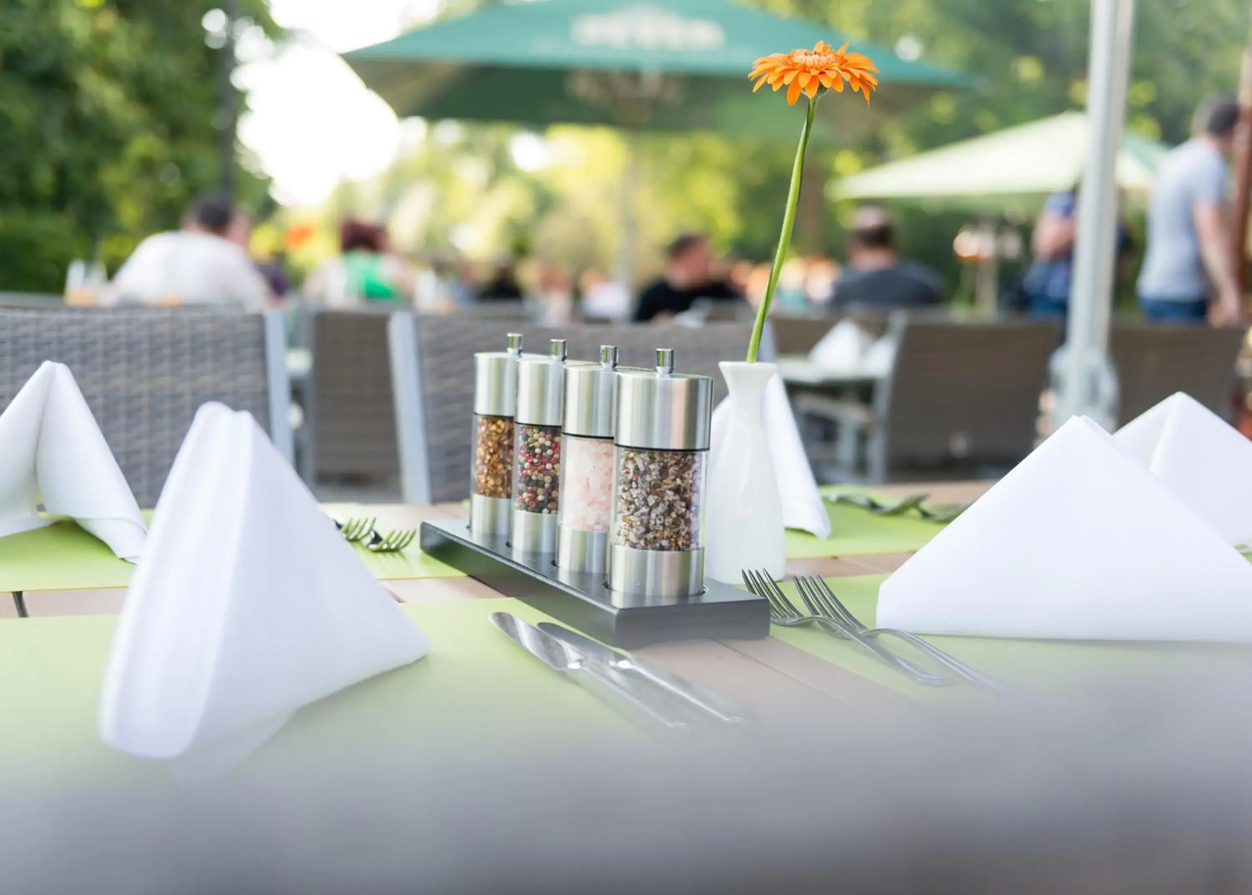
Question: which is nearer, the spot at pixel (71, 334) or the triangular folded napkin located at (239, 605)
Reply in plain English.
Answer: The triangular folded napkin located at (239, 605) is the nearer one.

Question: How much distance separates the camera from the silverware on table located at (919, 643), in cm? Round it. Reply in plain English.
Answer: It's 131 centimeters away.

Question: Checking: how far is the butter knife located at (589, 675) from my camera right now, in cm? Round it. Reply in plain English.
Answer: 125 centimeters, roughly.

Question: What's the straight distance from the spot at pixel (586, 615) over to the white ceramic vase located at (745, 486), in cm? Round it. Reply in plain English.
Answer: Best guess: 19 centimeters.

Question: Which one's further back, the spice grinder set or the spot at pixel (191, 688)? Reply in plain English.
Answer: The spice grinder set is farther.

